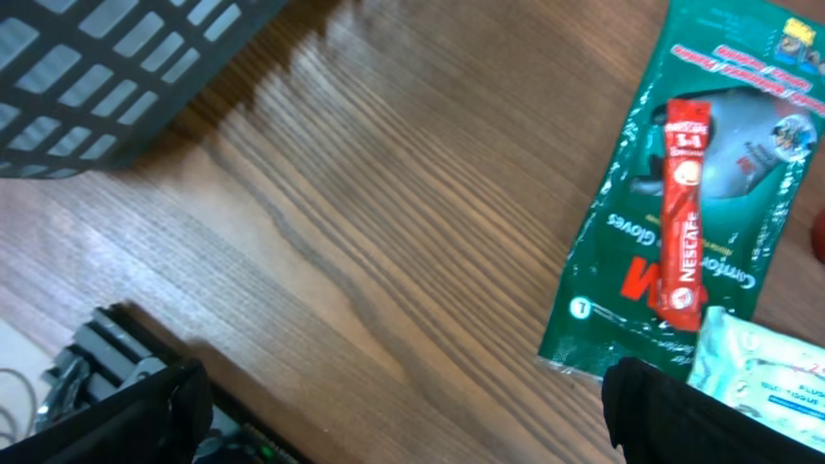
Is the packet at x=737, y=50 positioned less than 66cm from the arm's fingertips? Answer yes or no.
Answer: Yes
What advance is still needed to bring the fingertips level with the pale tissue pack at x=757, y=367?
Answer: 13.0cm
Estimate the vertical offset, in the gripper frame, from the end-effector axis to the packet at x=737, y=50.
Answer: 5.9cm up
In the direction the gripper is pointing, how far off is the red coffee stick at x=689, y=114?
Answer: 22.0cm
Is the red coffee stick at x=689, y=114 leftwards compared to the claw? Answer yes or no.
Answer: No
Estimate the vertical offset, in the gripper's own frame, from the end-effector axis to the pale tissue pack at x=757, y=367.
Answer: 12.2cm down
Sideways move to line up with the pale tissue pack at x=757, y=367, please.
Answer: 22.0cm right
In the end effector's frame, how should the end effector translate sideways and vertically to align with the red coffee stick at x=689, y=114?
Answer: 18.8cm right; 2.0cm up
